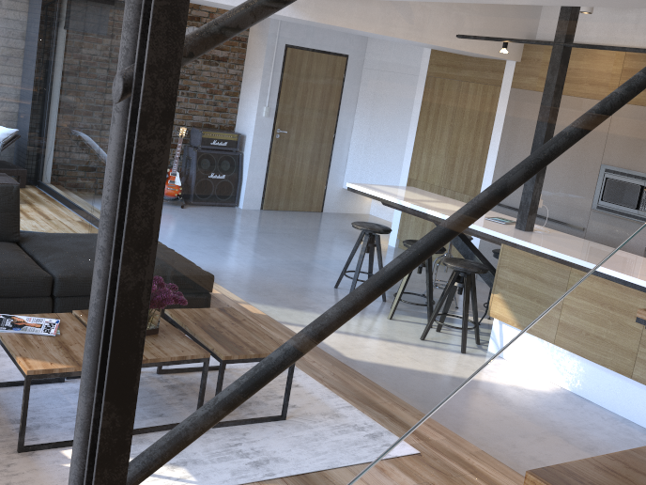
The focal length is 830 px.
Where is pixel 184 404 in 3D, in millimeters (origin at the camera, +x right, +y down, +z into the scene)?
(-114, 133, 686)

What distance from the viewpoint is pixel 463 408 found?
5171 mm

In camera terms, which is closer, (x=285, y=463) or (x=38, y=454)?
(x=285, y=463)

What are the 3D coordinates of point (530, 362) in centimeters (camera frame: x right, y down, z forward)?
(148, 85, 610)

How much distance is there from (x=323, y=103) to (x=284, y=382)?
25cm

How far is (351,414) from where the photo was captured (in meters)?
0.80

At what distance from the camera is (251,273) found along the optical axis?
0.69 m

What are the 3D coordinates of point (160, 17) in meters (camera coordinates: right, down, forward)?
(-0.12, -0.16, 0.58)

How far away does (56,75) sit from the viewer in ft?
21.1

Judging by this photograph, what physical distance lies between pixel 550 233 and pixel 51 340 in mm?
3033

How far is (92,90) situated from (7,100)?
0.65 m

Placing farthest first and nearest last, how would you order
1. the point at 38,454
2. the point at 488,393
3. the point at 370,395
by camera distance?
the point at 488,393, the point at 38,454, the point at 370,395

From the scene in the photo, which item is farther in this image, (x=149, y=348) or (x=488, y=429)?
(x=488, y=429)

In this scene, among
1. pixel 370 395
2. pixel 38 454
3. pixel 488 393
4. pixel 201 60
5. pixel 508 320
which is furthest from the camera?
pixel 488 393

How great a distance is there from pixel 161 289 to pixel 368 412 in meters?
0.27

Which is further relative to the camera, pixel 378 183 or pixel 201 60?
pixel 378 183

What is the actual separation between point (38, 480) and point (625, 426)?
3726 millimetres

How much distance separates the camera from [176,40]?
0.59 metres

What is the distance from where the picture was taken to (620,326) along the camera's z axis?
214 inches

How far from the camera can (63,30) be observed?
6.36 metres

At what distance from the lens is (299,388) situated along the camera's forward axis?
2.47 ft

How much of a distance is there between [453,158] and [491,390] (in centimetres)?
499

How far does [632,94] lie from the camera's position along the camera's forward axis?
0.92 meters
